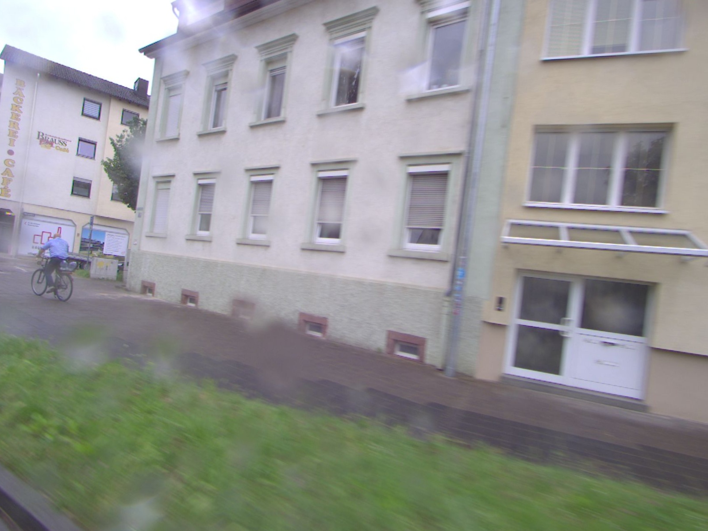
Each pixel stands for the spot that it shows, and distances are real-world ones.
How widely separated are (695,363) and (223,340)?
8286 mm

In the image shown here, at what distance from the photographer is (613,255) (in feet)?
25.3

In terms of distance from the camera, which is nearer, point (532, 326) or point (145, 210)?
point (532, 326)

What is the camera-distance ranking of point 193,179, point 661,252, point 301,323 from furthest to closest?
point 193,179 → point 301,323 → point 661,252

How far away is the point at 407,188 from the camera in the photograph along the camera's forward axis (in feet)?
32.0

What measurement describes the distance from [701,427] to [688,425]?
0.21 meters

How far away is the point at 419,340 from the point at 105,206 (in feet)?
100

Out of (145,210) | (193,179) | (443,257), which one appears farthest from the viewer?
(145,210)

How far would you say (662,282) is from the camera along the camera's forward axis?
24.4 ft

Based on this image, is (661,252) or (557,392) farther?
(557,392)

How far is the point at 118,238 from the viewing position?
32829 millimetres

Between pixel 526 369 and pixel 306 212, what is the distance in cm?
635

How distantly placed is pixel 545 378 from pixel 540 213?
291 cm

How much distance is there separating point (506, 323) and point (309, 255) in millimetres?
5147

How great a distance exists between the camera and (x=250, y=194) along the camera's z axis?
12877 mm

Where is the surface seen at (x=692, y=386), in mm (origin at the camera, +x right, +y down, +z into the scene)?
(5510, 1907, 7274)

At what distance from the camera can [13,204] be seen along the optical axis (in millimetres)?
28532

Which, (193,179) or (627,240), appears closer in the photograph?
(627,240)

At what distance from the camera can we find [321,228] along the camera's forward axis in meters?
11.3

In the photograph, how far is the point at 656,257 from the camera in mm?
7490

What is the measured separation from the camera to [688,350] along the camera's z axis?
7.25m

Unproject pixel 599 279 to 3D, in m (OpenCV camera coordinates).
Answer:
(4.38, 0.24, 7.95)

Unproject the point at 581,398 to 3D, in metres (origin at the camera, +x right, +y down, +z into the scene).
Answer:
(3.94, 2.22, 7.66)
